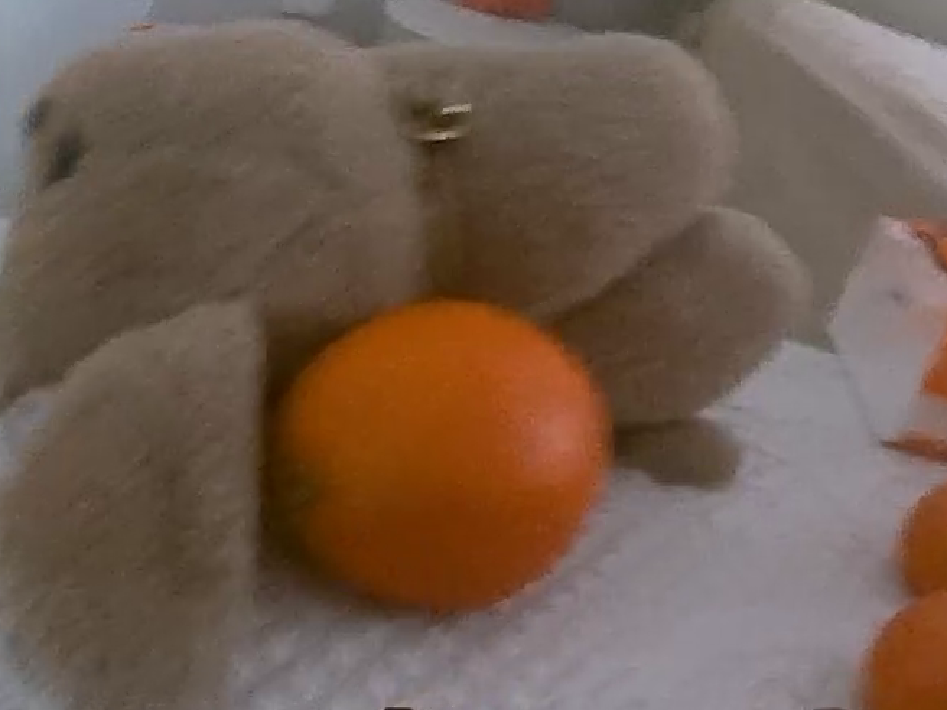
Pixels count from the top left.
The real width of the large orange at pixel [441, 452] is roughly seven centimetres.
